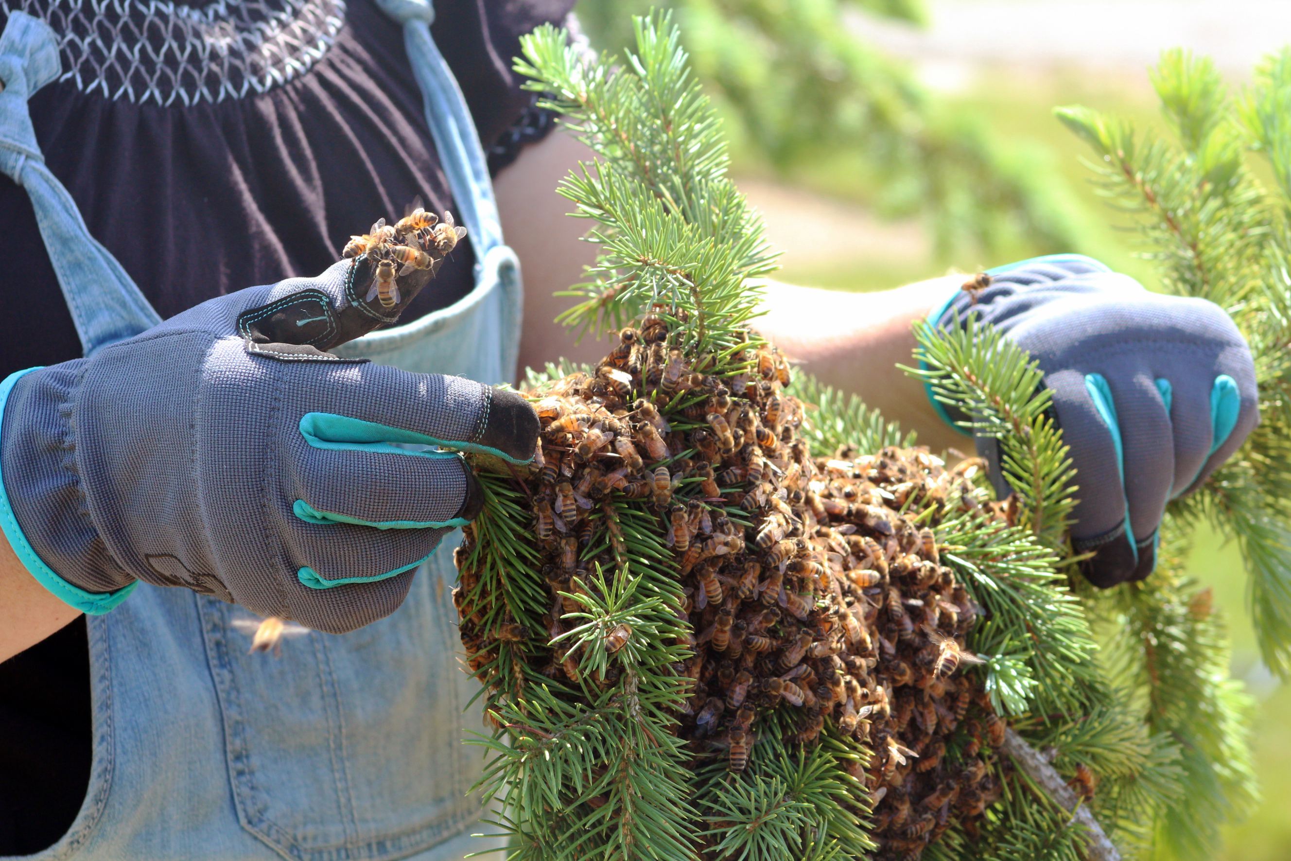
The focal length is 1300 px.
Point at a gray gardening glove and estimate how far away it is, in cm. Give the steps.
Pixel: (1124, 394)
Opposite edges: (1059, 254), (1154, 562)
Size in pixels = sqrt((1154 - 1059)^2 + (562 - 254)^2) = 322 px
Real size: about 12.1 cm
Depth = focal length * real size / size in pixels = 1300 * 12.1 / 322 = 48.9 cm
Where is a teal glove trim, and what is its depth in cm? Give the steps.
Pixel: (380, 436)
Opposite edges: (300, 426), (532, 460)
Size in pixels = sqrt((532 - 300)^2 + (460 - 426)^2) = 234 px
Real size: about 6.8 cm
Depth = focal length * real size / size in pixels = 1300 * 6.8 / 234 = 37.8 cm
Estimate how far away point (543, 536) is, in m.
0.375
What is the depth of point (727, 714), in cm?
39.5
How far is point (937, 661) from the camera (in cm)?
41.5
